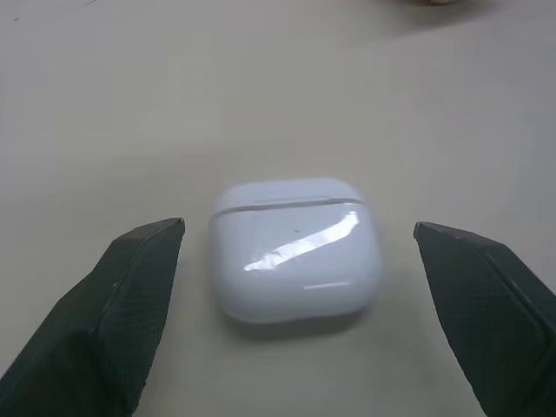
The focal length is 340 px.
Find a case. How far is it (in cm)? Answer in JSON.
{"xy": [295, 247], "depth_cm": 9.0}
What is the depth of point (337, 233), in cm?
9.3
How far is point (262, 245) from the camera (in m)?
0.09
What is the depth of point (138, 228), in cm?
8.1
